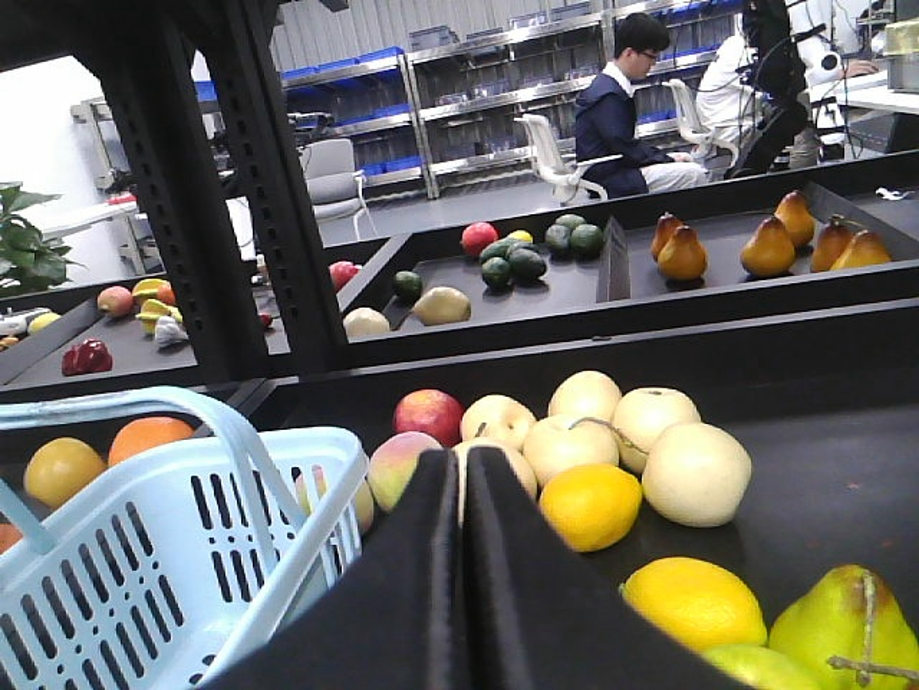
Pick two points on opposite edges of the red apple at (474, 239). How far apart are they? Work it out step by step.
True size ≈ 7.8 cm
Edge pixels: (463, 249), (490, 226)
Apparent size = √((490 − 463)² + (249 − 226)²) = 35 px
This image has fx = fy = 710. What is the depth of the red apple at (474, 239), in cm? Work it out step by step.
Depth = focal length × true size / apparent size = 710 × 7.8 / 35 = 158.2 cm
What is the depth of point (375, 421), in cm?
87.0
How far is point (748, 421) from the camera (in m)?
0.71
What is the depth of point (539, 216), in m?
1.57
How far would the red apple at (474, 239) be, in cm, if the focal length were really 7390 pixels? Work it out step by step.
Depth = focal length × true size / apparent size = 7390 × 7.8 / 35 = 1646.9 cm
